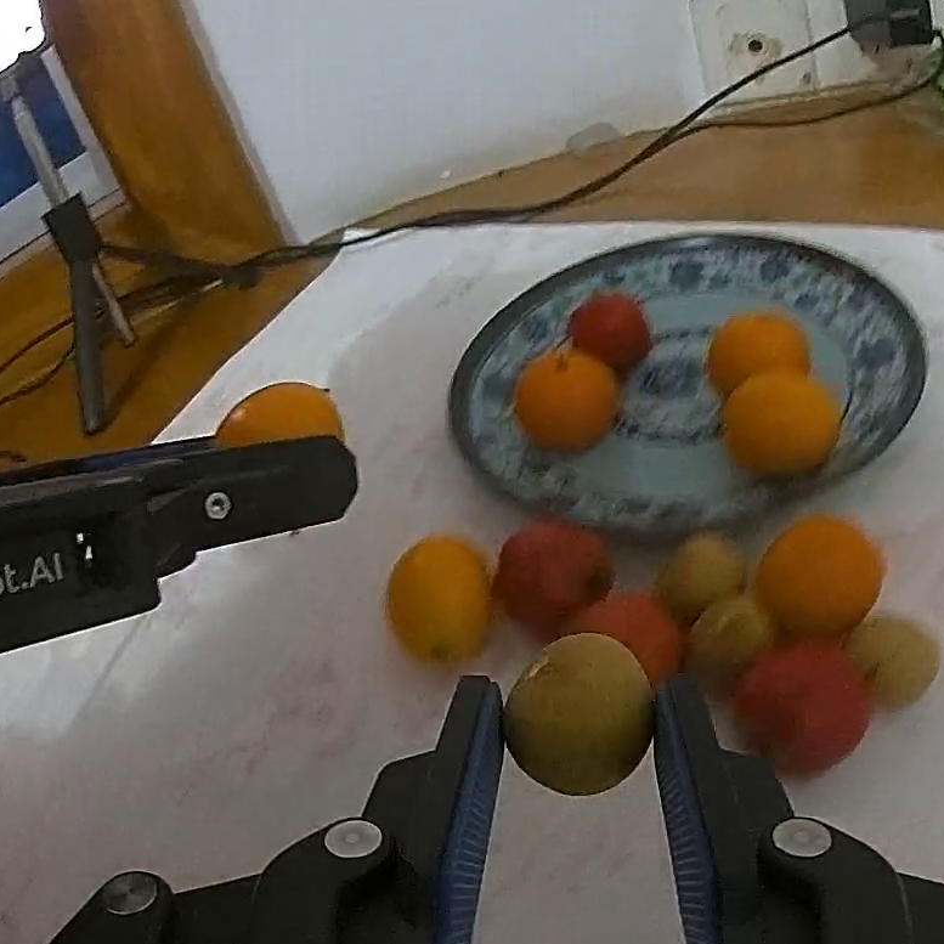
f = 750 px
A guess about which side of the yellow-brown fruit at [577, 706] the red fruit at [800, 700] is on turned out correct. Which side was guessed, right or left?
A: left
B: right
B

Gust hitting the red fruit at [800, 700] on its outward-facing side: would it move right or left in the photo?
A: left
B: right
A

